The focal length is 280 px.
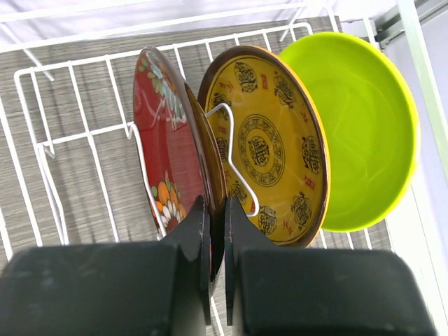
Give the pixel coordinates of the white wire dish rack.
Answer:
[84,133]

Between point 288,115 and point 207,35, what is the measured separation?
154mm

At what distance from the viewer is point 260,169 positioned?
0.697ft

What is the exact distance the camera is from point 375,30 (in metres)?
0.350

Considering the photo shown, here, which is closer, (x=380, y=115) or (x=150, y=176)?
(x=380, y=115)

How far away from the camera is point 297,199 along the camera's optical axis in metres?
0.183

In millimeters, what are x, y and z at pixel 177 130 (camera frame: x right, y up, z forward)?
(-30, 23, 173)

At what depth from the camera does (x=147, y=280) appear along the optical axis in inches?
1.43

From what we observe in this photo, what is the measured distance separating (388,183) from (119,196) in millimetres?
217

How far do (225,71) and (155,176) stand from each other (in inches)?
3.86

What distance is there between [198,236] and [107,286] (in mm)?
57

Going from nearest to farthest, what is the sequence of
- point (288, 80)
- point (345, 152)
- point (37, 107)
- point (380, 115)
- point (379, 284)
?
point (379, 284) → point (288, 80) → point (380, 115) → point (345, 152) → point (37, 107)

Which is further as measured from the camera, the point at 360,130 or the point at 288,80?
the point at 360,130

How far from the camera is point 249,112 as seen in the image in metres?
0.208

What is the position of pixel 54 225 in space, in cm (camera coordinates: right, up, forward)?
(-14.9, -5.1, 23.7)

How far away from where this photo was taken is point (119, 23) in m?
0.237

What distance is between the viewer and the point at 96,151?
9.74 inches

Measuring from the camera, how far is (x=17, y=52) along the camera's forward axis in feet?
0.779
